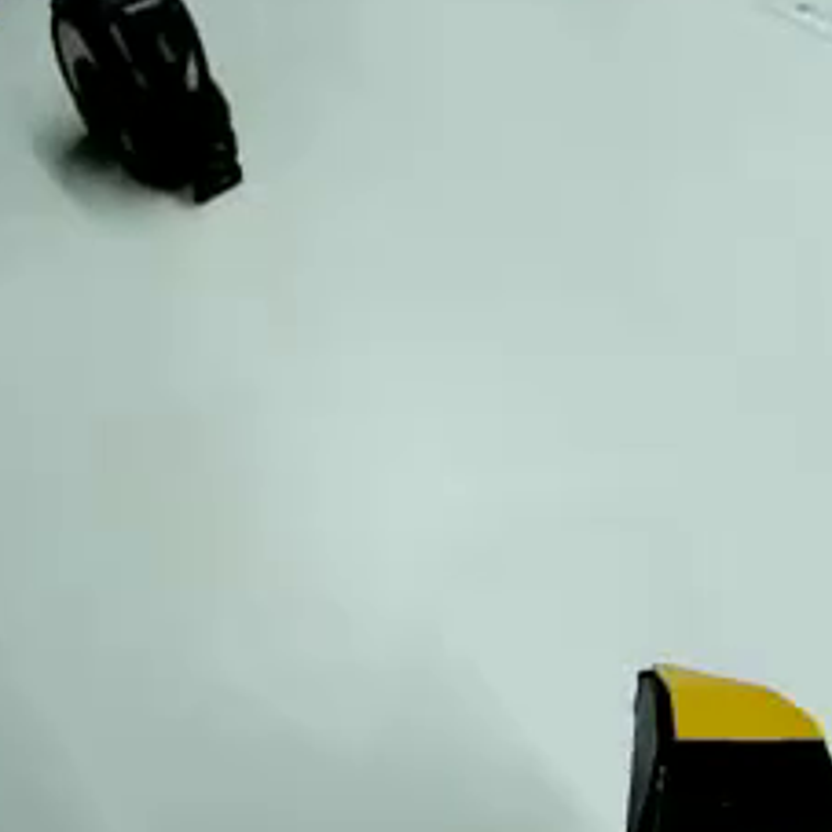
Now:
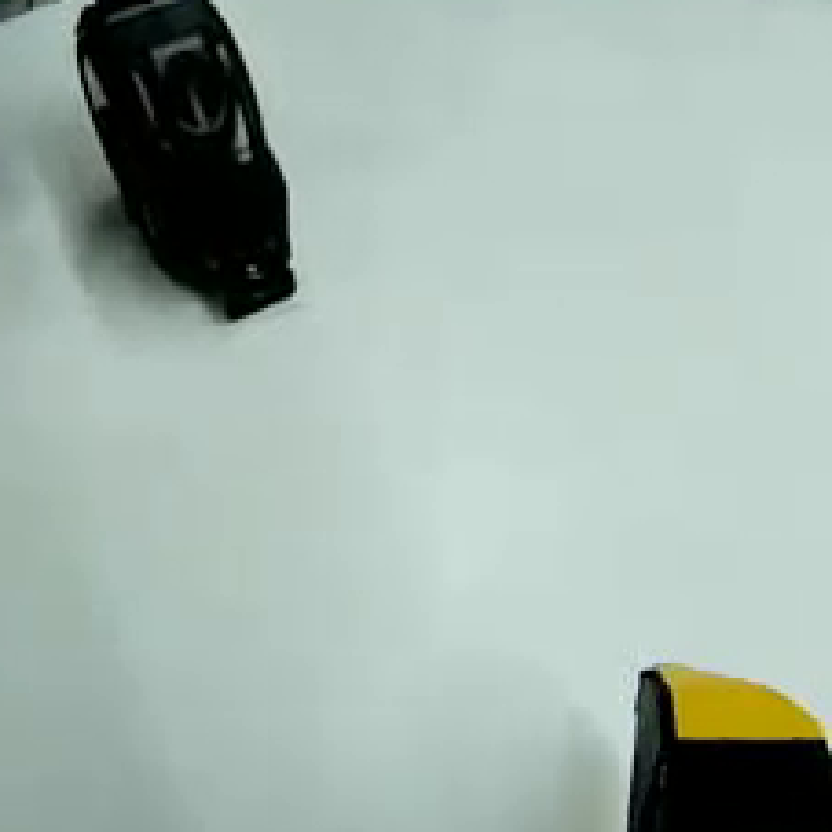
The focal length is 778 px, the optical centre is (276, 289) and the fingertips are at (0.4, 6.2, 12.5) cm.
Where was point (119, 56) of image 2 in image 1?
[99, 16]
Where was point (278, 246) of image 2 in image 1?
[227, 147]
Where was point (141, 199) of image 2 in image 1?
[118, 127]
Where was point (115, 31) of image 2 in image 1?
out of view
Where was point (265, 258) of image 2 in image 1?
[219, 156]
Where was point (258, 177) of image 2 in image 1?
[205, 100]
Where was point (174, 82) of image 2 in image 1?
[144, 31]
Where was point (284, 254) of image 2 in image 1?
[232, 153]
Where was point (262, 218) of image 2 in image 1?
[211, 129]
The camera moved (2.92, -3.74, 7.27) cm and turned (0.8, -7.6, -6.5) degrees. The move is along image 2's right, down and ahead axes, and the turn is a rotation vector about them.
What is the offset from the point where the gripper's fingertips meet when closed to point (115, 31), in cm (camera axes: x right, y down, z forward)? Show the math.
Match in image 1: out of view, so can't triangulate
Depth by eye ≈ 24.4 cm
Right of the camera ≈ -5.3 cm
Down from the camera ≈ -8.6 cm
Offset = (right, down, depth) − fingertips = (-5.3, -8.6, 24.4) − (0.4, 6.2, 12.5) = (-5.7, -14.8, 11.9) cm
Is that point where the fingertips would close? no
